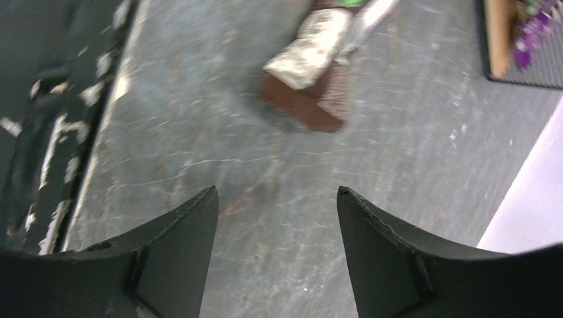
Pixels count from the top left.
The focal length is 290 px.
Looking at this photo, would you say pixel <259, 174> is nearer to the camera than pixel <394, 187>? Yes
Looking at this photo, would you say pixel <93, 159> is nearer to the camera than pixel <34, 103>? No
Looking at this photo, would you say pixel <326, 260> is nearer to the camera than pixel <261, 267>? No
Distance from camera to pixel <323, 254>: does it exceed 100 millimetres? Yes
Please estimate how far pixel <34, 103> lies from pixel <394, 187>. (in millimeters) 282 millimetres
